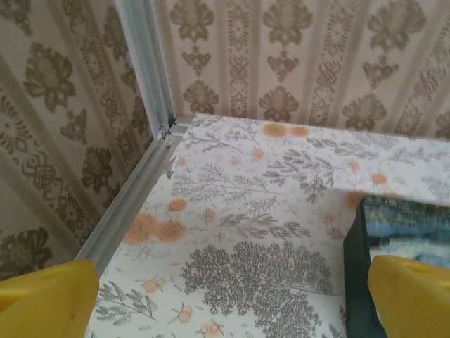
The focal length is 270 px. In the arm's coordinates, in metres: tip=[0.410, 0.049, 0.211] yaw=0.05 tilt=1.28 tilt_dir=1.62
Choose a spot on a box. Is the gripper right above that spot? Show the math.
Box: pixel (393, 232)
Going straight down, the gripper lands: below the picture
Offset right in the picture: about 0.138 m
Offset up in the picture: about 0.088 m
Picture right, in the arm's axes = (cos(yaw), sin(yaw)) = (cos(0.05), sin(0.05)) = (0.999, 0.050)
Picture up, in the arm's axes = (-sin(yaw), cos(yaw)) = (-0.050, 0.999)
Move = offset right * picture right + offset up * picture up = 0.138 * (0.999, 0.050) + 0.088 * (-0.050, 0.999) = (0.133, 0.095) m
New position = tip + move = (0.410, 0.049) + (0.133, 0.095) = (0.543, 0.144) m
Length of the move = sqrt(0.133^2 + 0.095^2) = 0.163 m
Lined up (within 0.02 m)? 0.163 >= 0.02, so no
